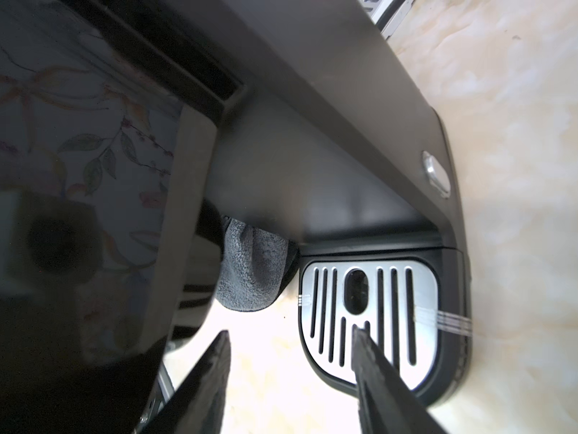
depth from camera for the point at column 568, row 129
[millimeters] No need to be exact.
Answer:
~127 mm
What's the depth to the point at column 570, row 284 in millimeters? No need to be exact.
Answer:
~114 mm
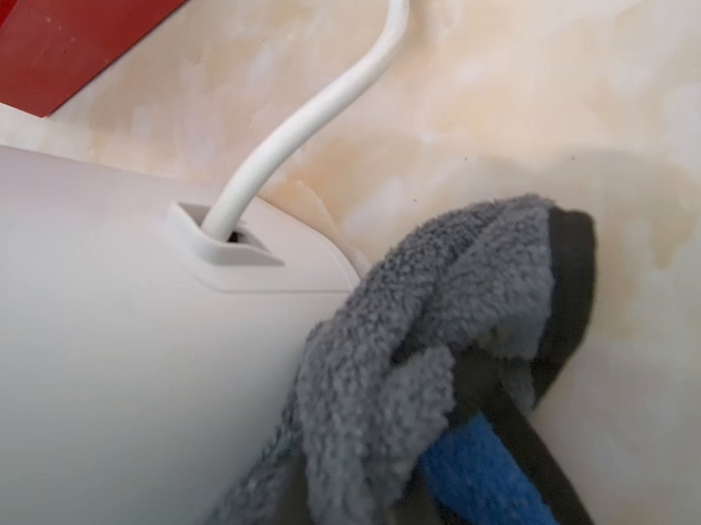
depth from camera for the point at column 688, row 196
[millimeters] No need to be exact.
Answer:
~102 mm
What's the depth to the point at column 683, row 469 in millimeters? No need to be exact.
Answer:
~104 mm
